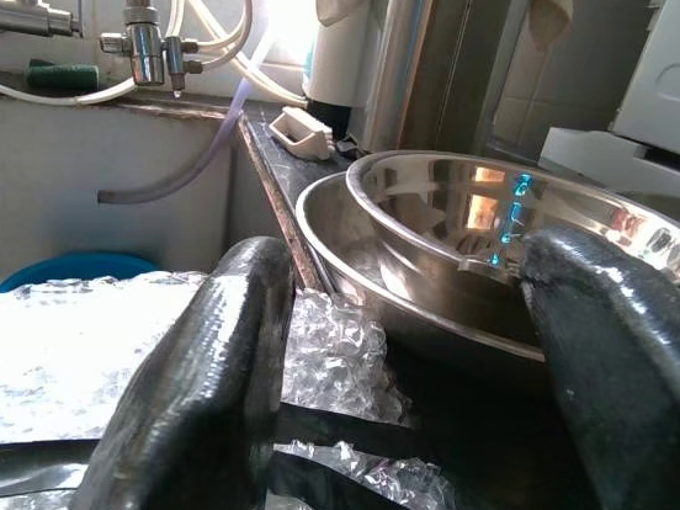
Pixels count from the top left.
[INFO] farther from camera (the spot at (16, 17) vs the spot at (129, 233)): spot at (129, 233)
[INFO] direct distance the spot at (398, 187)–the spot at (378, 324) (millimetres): 94
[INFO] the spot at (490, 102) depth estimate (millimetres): 389
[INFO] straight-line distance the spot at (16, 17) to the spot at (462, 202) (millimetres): 455
